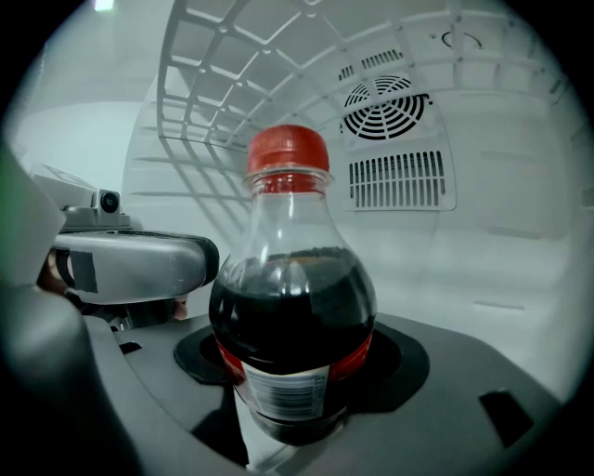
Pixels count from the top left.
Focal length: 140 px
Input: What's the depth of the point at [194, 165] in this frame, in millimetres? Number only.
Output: 140
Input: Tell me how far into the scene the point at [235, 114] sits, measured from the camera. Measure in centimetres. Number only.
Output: 10.5
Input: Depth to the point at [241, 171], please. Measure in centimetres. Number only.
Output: 18.4
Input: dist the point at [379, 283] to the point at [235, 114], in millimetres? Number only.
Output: 219
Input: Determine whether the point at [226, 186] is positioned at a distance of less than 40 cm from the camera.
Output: Yes.
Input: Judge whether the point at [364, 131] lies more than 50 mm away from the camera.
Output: Yes.
